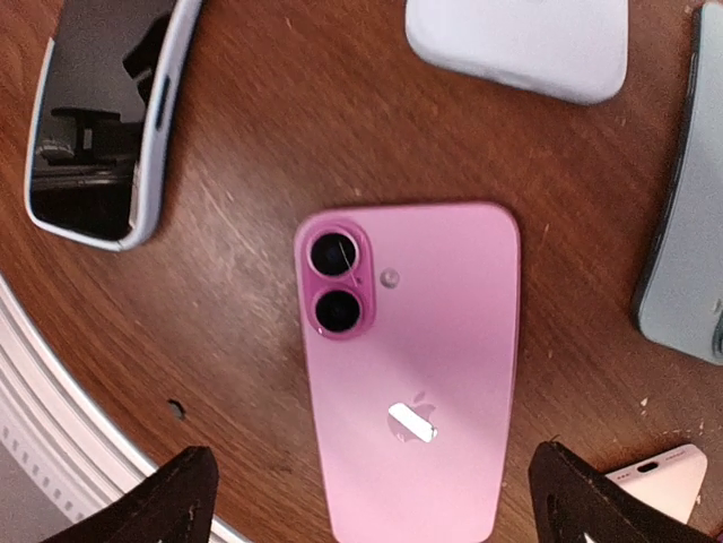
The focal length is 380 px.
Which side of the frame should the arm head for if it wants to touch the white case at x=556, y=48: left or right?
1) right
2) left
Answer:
1)
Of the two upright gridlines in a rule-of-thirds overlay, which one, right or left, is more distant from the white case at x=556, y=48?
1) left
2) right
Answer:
1)
